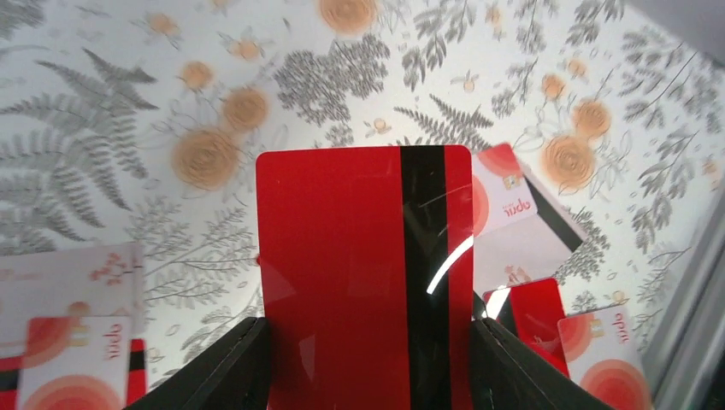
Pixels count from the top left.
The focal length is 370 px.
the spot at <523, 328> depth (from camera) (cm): 24.3
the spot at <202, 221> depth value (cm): 22.9
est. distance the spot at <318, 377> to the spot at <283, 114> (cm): 19.0
